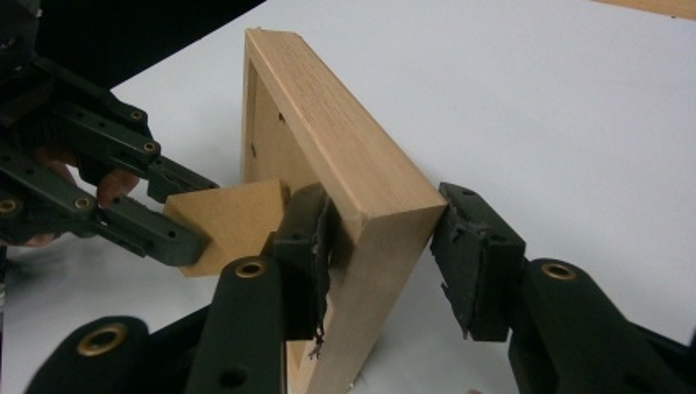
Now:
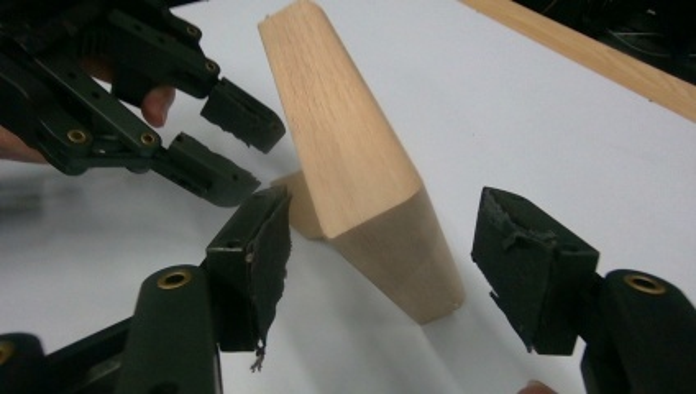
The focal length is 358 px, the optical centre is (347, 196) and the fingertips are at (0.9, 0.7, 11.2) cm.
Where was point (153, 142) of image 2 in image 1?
[88, 205]
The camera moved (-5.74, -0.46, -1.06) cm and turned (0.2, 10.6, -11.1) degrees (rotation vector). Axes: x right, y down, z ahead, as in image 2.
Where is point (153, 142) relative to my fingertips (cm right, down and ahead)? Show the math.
In image 1: (88, 205)
Lens distortion: small
With the camera's turn undone = (88, 205) rotated by (-0.2, -10.6, 11.1) degrees = (-26, 142)
Disparity in x = -26 - 153 = -179 px
Pixels from centre = -26 - 347 = -373 px
Depth = (focal length · move right - pixels from centre · move ahead) / disparity = (358 · (-5.74) - (-373) · (-1.06)) / (-179) = (-2054.92 - 395.38) / (-179) = -2450.3 / (-179) = 13.7 cm
Right of the camera = (x - centre x) · depth / focal length = (153 - 347) · 13.7 / 358 = -7.4 cm
Down from the camera = (y - centre y) · depth / focal length = (142 - 196) · 13.7 / 358 = -2.1 cm
Offset = (right, down, depth) - fingertips = (-7.4, -2.1, 13.7) - (0.9, 0.7, 11.2) = (-8.3, -2.8, 2.5) cm
Would the fingertips close on that exact spot? no
